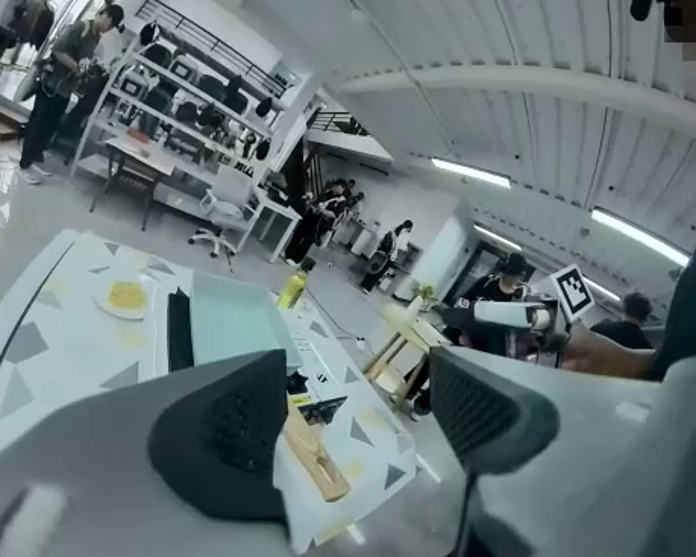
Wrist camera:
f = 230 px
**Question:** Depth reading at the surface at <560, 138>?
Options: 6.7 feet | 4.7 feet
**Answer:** 4.7 feet

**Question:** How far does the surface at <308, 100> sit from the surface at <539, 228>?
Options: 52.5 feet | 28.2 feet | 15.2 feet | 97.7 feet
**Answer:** 15.2 feet

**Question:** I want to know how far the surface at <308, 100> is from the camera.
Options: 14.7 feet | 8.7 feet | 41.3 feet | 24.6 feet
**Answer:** 8.7 feet

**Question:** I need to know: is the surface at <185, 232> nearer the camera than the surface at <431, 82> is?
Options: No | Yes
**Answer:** No

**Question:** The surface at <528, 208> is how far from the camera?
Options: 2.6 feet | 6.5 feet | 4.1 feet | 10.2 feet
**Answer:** 10.2 feet

